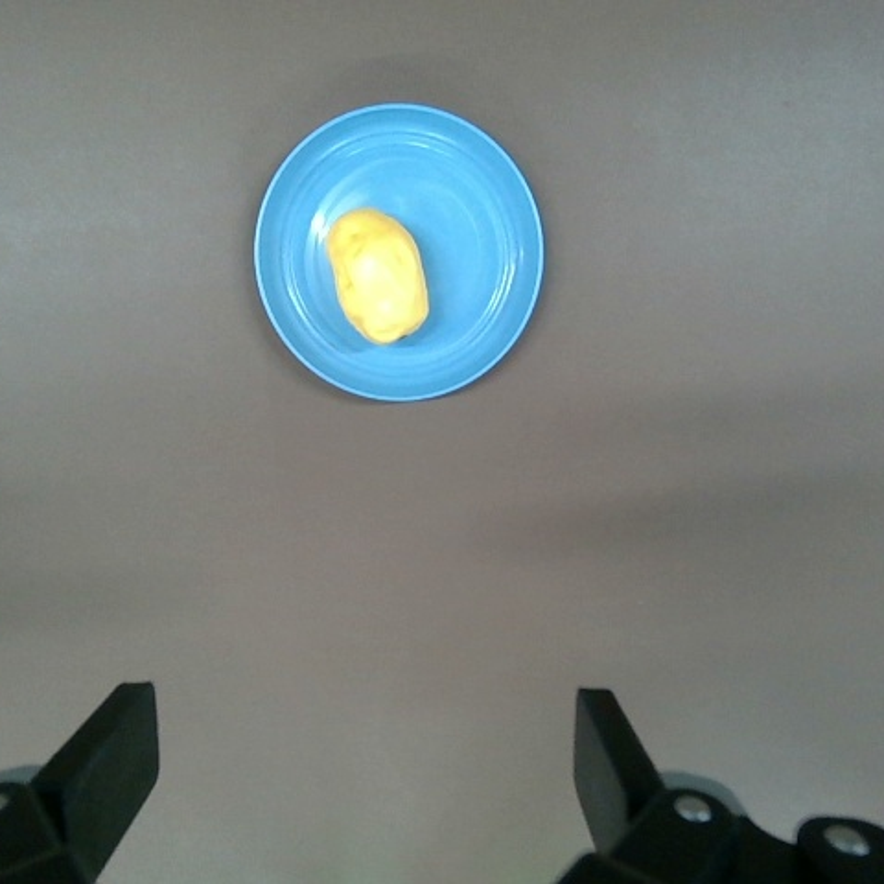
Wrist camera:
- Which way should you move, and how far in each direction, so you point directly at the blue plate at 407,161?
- Right 0.6 cm / up 21.7 cm
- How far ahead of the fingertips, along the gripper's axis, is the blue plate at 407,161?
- Roughly 35.7 cm
